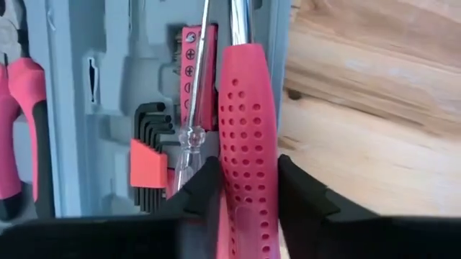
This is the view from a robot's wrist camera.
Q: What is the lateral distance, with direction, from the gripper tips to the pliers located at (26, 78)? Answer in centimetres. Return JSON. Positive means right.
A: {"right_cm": -12.6}
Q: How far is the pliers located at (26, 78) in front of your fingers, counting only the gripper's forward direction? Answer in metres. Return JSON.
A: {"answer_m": 0.038}
